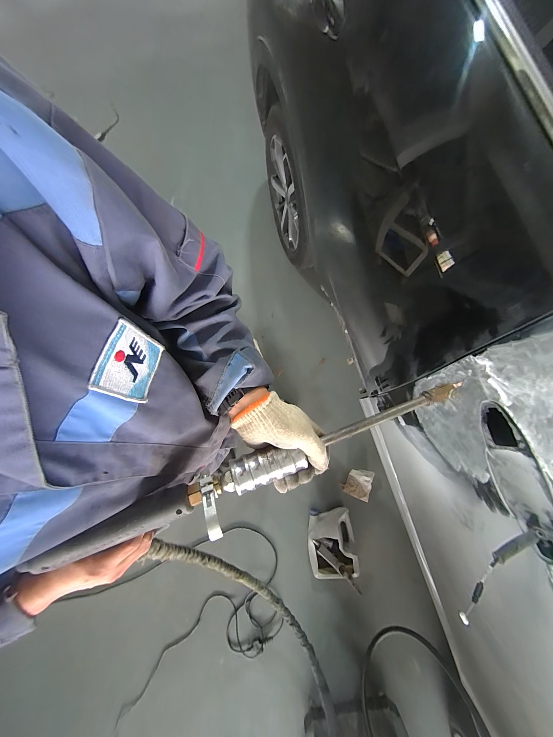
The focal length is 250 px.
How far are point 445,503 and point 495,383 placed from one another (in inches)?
14.89

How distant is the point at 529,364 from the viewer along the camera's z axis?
0.356 metres

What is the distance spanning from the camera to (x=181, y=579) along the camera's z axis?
132.3 centimetres

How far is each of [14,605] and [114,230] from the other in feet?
1.428

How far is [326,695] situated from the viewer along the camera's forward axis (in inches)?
37.87

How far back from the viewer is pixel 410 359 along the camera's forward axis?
57.0cm

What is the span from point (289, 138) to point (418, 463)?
134.2cm

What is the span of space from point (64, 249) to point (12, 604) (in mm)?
406

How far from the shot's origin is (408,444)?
0.719m

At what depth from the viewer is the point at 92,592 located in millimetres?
1320

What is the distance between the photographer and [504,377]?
15.08 inches

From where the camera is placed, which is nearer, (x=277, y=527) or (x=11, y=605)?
(x=11, y=605)

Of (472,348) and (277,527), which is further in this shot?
(277,527)

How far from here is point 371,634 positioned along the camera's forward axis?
1.218 m

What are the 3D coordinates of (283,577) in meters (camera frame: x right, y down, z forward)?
(0.037, 1.119, 1.322)

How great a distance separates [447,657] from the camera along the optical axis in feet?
3.100

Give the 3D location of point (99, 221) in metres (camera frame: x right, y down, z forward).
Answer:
(-0.110, -0.092, 0.154)

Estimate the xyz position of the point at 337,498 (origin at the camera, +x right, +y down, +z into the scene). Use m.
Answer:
(0.340, 0.727, 1.381)

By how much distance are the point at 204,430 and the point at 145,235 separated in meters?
0.239

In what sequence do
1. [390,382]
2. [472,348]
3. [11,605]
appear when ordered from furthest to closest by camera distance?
[390,382] > [472,348] > [11,605]

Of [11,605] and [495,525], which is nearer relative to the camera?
[11,605]

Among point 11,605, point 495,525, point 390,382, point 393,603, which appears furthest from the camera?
point 393,603

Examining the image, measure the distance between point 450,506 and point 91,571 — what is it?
705 millimetres
